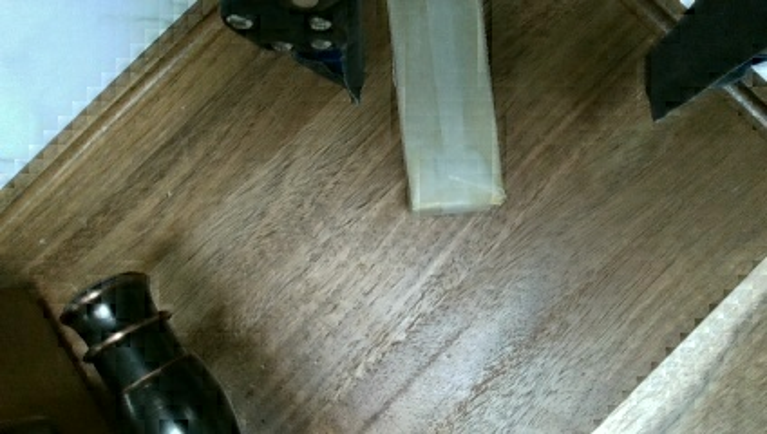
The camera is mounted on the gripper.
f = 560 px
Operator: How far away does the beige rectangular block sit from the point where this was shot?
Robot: 18.8 cm
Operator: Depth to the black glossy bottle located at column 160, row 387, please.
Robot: 14.6 cm
